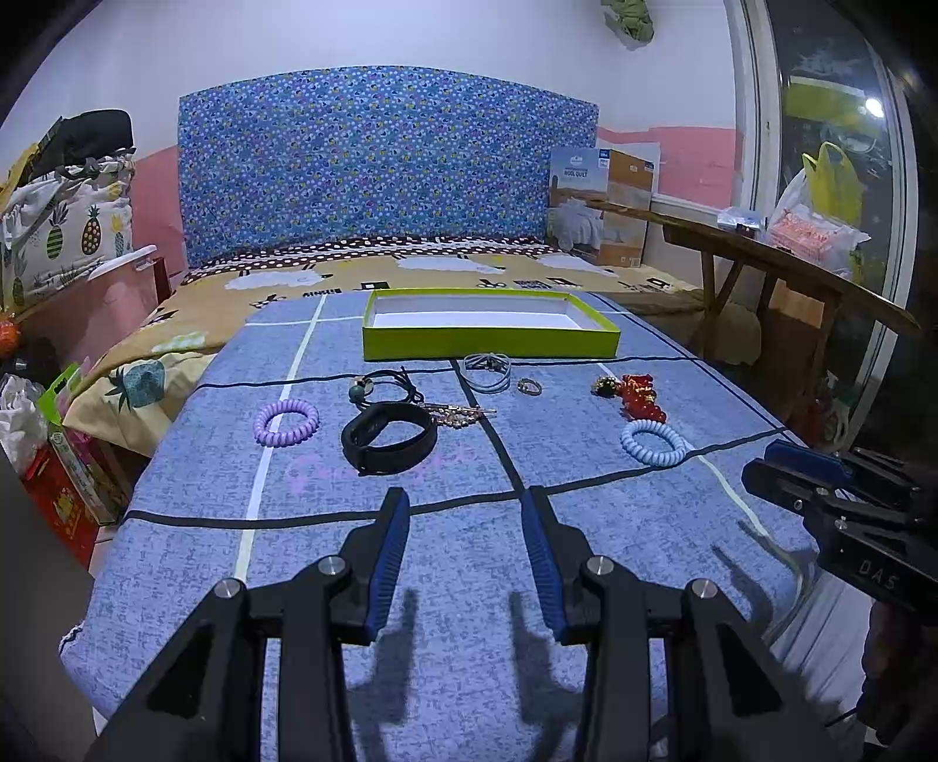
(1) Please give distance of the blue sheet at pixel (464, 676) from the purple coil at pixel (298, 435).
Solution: distance from the blue sheet at pixel (464, 676) to the purple coil at pixel (298, 435) is roughly 188 mm
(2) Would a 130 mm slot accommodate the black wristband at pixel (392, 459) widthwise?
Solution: Yes
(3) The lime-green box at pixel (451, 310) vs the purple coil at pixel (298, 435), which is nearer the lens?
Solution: From the camera's viewpoint, the closer of the lime-green box at pixel (451, 310) and the purple coil at pixel (298, 435) is the purple coil.
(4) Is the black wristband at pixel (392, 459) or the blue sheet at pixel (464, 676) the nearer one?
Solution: From the camera's viewpoint, the closer of the black wristband at pixel (392, 459) and the blue sheet at pixel (464, 676) is the blue sheet.
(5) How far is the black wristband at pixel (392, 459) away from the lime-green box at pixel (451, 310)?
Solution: distance from the black wristband at pixel (392, 459) to the lime-green box at pixel (451, 310) is roughly 311 mm
